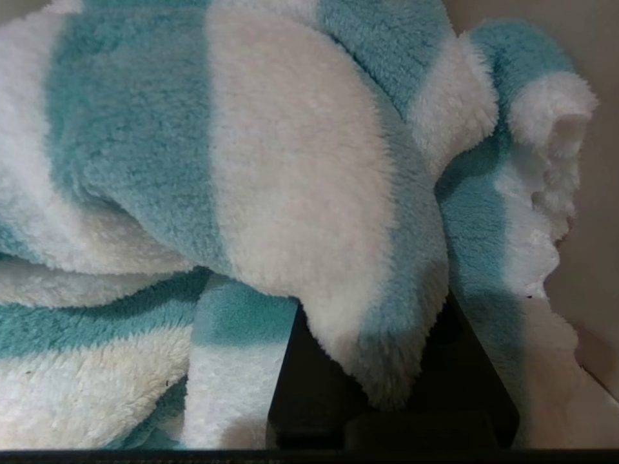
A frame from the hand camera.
> what is distance of the cloth at column 282, row 193 to the camera
In inches, please.
Roughly 3.1 inches.
> what's the real distance the cloth at column 282, row 193 to point column 337, row 236
In inches, please.
Just about 0.5 inches.
> Between point column 367, row 236 and point column 151, row 381, which is nearer the lens?
Closer: point column 367, row 236
> How far is point column 367, row 236 located from point column 151, row 381 in inches?
3.0 inches
> Report the depth value at point column 128, row 239. In inches, please.
Estimated at 3.5 inches.
> What is the distance between the camera and point column 466, row 378 in inches?
2.9 inches from the camera.
